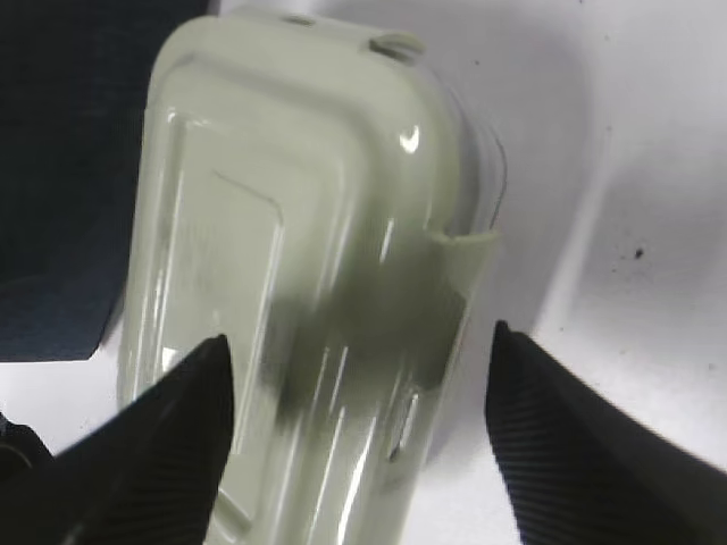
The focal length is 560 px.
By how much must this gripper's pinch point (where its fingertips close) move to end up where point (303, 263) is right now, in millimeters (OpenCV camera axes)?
(-13, -23, 1)

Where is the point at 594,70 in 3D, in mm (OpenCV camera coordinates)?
(55, -44, 136)

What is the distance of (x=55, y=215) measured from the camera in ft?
0.702

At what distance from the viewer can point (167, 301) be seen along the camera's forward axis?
0.158m

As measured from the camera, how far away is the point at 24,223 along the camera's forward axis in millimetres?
208

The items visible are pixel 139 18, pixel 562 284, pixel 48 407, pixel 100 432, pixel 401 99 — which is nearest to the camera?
pixel 100 432

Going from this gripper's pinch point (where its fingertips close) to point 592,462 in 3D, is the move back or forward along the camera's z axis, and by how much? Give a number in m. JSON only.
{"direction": "back", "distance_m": 0.047}

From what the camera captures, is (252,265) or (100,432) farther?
(252,265)

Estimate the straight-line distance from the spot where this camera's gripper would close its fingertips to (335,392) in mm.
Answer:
8

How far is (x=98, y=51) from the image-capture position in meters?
0.195

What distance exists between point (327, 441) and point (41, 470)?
0.064m

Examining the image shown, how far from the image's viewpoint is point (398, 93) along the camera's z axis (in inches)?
4.17

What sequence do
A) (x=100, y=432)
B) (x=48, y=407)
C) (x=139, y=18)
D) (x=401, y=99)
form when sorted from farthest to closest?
(x=48, y=407) > (x=139, y=18) > (x=401, y=99) > (x=100, y=432)

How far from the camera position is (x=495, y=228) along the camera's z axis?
15.6 centimetres

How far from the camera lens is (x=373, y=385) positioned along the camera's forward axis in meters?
0.118

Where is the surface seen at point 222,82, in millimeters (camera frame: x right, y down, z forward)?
(-34, -40, 133)

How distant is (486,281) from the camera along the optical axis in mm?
160

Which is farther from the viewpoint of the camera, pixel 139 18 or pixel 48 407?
pixel 48 407

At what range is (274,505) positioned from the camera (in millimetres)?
137

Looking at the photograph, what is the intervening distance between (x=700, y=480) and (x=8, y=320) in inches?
10.18

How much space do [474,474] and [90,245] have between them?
0.178 meters

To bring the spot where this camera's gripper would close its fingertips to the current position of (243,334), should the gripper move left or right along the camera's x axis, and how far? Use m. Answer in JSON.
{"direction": "left", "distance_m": 0.029}

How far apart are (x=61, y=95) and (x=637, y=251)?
0.186 m

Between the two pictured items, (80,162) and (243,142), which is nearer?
(243,142)

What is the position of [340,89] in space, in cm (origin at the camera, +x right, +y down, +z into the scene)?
(-0.5, -3.3, 11.3)

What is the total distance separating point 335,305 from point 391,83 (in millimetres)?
46

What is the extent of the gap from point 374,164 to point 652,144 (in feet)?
0.224
